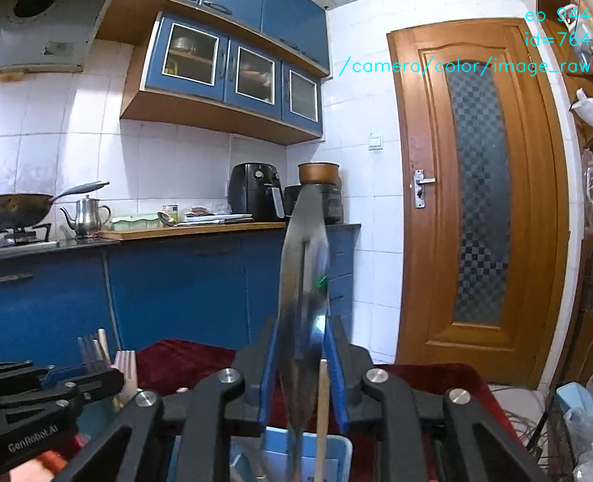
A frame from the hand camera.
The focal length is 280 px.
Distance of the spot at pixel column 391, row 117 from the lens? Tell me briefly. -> Around 131 cm.
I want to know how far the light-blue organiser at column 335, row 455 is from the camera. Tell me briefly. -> Roughly 12 cm.
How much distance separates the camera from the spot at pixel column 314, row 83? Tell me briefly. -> Its depth is about 150 cm.
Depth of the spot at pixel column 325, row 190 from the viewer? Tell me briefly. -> That's 137 cm.
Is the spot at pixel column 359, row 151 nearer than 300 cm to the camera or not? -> yes
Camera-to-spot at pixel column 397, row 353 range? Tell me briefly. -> Maybe 131 cm.
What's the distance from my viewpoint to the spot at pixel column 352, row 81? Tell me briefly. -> The depth is 143 cm.
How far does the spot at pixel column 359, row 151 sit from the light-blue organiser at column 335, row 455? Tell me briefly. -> My estimate is 151 cm.
